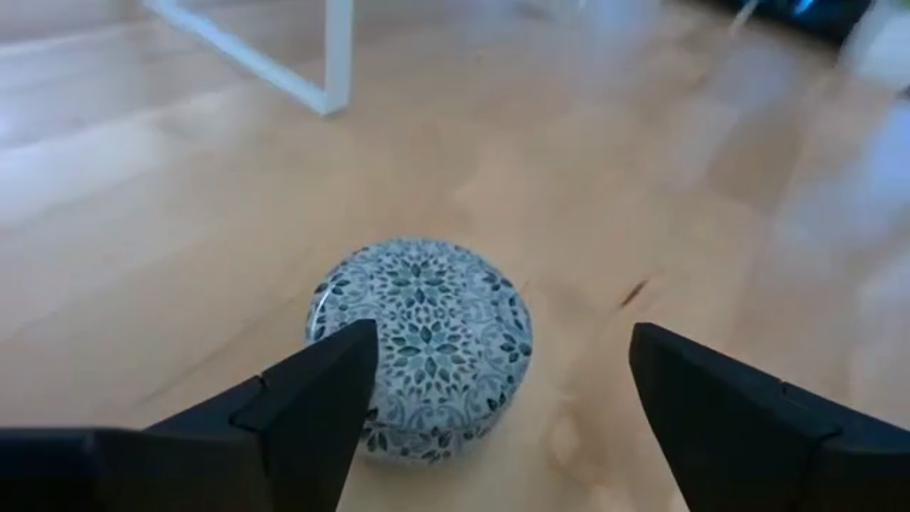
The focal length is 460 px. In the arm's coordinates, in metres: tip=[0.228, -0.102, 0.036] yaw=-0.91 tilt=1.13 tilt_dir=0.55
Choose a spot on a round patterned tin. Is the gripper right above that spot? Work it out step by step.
Round patterned tin: at (420, 349)
Where the gripper would land: (488, 366)
Gap right in the picture ≈ -0.018 m
Gap up in the picture ≈ 0.004 m
Picture right, in the arm's axes = (cos(yaw), sin(yaw)) = (cos(-0.91), sin(-0.91)) = (0.614, -0.790)
Picture up, in the arm's axes = (-sin(yaw), cos(yaw)) = (0.790, 0.614)
Move = gap right × picture right + gap up × picture up = -0.018 × (0.614, -0.790) + 0.004 × (0.790, 0.614) = (-0.008, 0.017) m
Target = tip + move = (0.228, -0.102) + (-0.008, 0.017) = (0.220, -0.085) m
Length of the move = √((-0.008)² + 0.017²) = 0.019 m
Lined up (within 0.02 m)? 0.019 < 0.02, so yes
